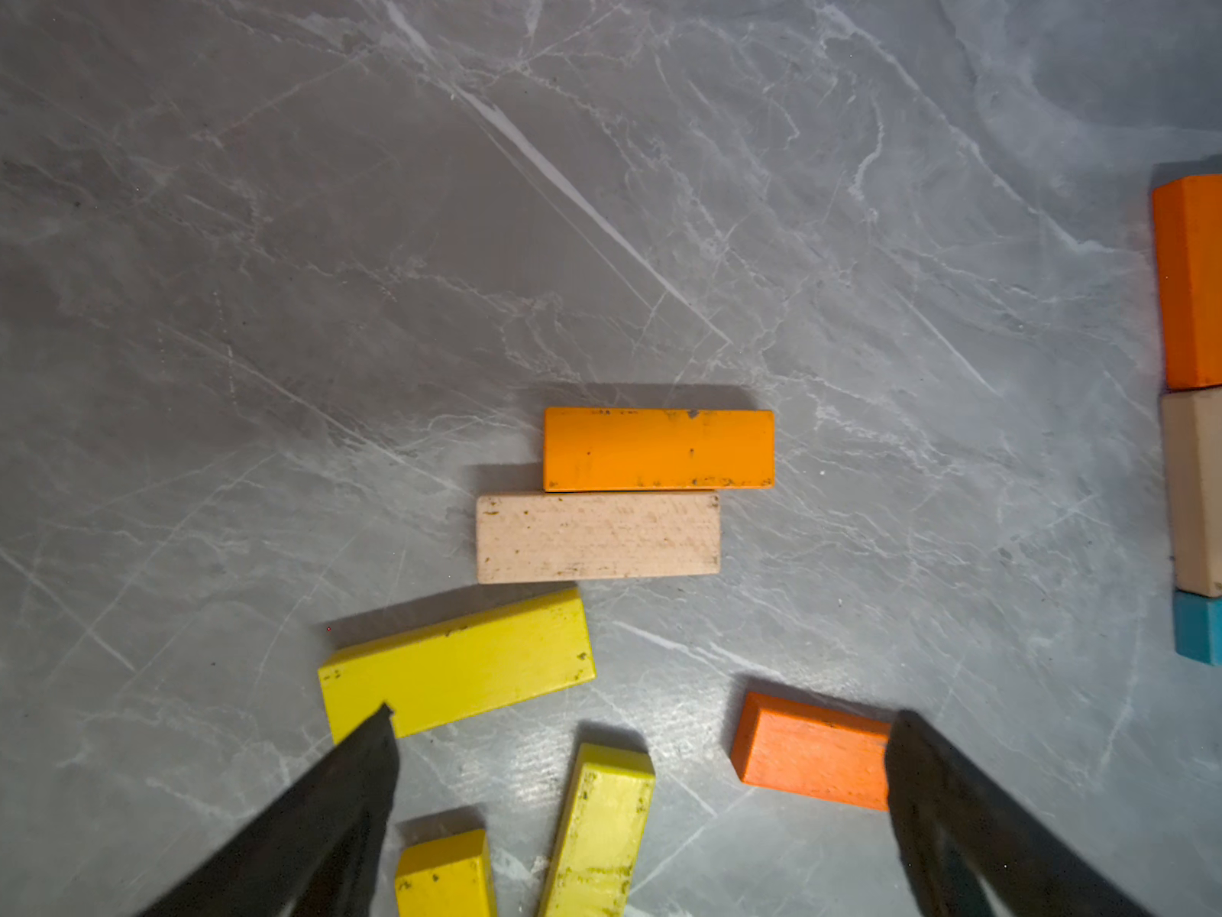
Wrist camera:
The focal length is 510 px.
**Question:** Estimate the actual length of the orange plank at x=609, y=447. I need it in mm.
**Answer:** roughly 85 millimetres

**Question:** will need to grip the yellow top plank at x=486, y=660, how wide is it
I need it in mm.
**Answer:** roughly 32 millimetres

**Question:** Tell me the distance between the orange plank at x=609, y=447 and the orange block at x=807, y=750. I need it in mm.
**Answer:** roughly 136 millimetres

